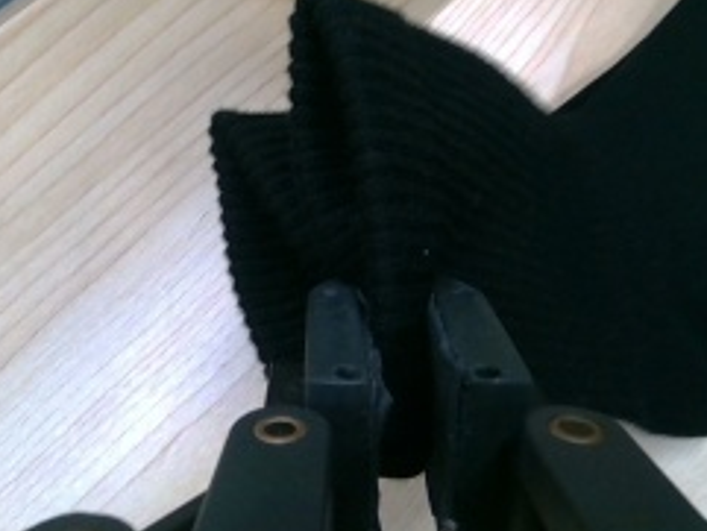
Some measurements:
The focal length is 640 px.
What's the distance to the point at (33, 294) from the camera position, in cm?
17.7
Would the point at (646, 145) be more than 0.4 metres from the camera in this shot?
No.
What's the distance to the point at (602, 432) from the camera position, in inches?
2.7
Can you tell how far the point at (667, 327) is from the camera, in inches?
7.2
